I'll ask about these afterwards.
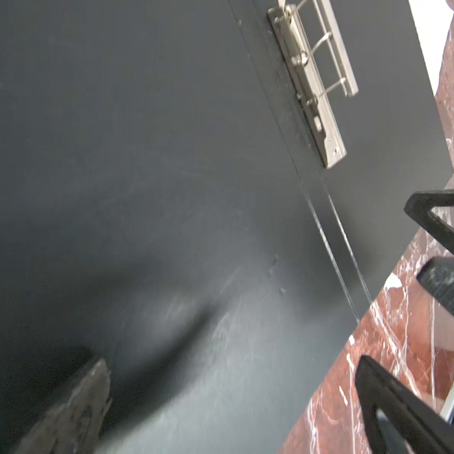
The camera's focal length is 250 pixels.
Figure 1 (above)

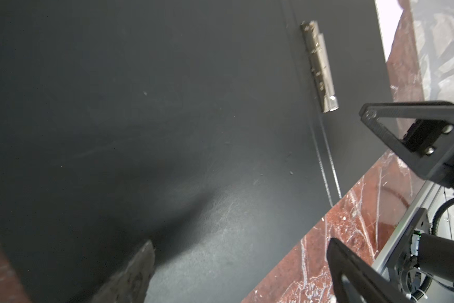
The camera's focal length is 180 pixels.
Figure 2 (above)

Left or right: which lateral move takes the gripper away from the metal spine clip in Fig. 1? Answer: left
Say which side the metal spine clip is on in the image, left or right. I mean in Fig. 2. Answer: right
